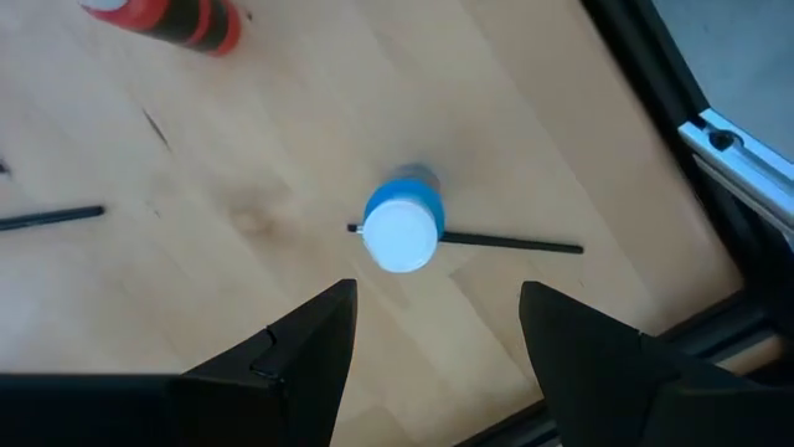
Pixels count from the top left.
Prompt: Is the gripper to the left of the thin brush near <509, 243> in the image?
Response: yes

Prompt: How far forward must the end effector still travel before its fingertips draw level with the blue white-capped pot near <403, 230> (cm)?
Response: Estimated 3.7 cm.

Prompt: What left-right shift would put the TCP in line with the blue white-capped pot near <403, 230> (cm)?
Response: Maybe 0.9 cm to the left.

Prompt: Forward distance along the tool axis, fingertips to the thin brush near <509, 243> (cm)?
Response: It's 12.7 cm.

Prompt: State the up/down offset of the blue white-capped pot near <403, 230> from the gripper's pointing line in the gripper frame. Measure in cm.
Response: Offset is 0.6 cm up.

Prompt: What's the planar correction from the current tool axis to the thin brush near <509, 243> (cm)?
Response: The gripper should go 5.5 cm to the right and 3.6 cm down.

